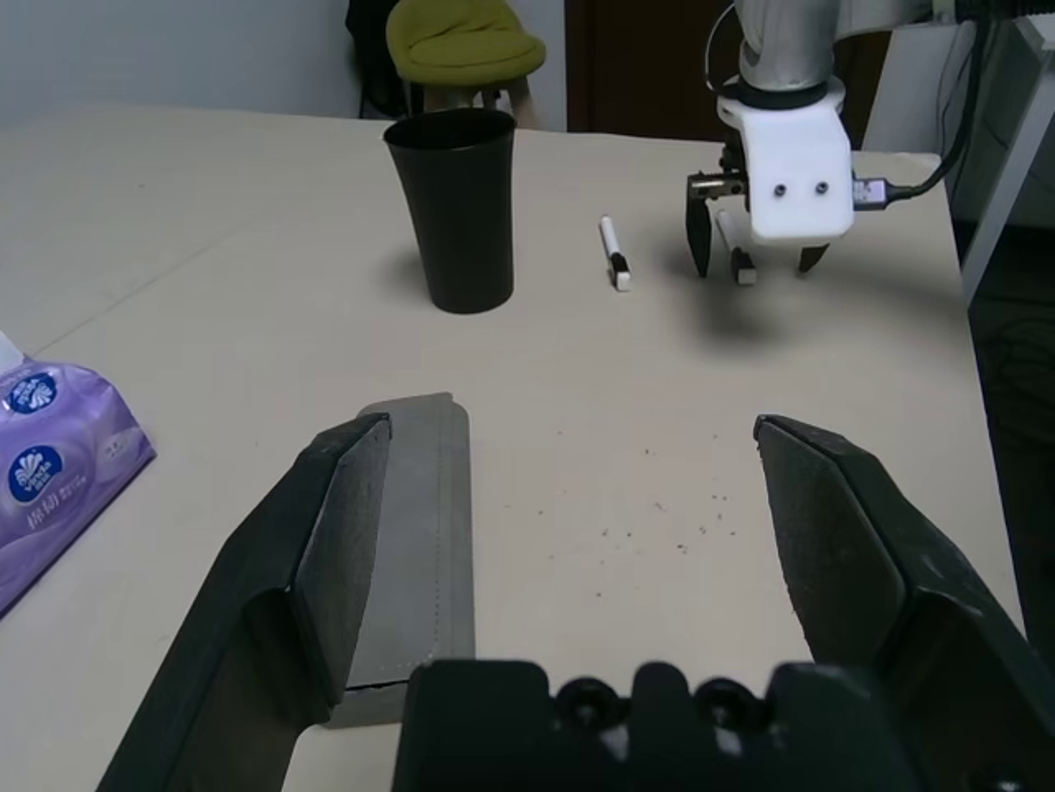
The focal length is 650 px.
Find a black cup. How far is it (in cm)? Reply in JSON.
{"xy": [452, 155], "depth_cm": 36.4}
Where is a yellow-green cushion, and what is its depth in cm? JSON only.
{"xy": [445, 42], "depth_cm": 163.1}
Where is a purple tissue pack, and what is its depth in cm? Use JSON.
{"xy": [75, 444], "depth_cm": 29.9}
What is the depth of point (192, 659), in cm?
6.7
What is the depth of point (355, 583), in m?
0.10
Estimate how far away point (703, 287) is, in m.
0.45
